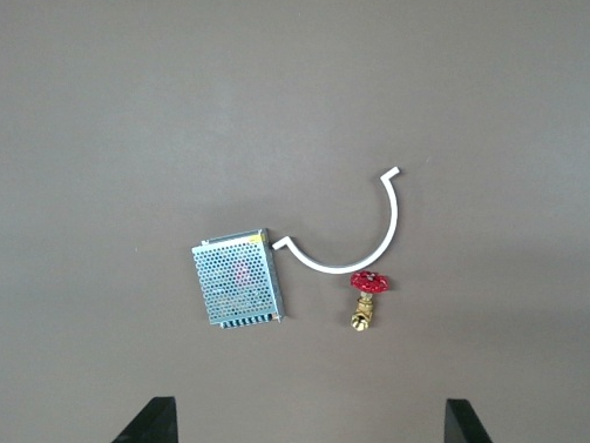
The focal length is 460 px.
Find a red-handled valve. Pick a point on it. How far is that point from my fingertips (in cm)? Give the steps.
Where the fingertips would meet: at (310, 424), depth ≈ 16.4 cm
Red-handled valve: at (365, 281), depth ≈ 59.8 cm
Forward = object depth - fingertip depth = 59.8 - 16.4 = 43.4 cm
Right of the fingertips ≈ 4.5 cm
Down from the fingertips ≈ -2.3 cm
Straight-line distance = √(forward² + right² + down²) = √(43.4² + 4.5² + (-2.3)²) = 43.7 cm
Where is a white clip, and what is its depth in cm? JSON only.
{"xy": [286, 241], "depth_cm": 61.7}
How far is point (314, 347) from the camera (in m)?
0.66
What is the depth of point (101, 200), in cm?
65.9
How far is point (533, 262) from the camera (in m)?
0.61
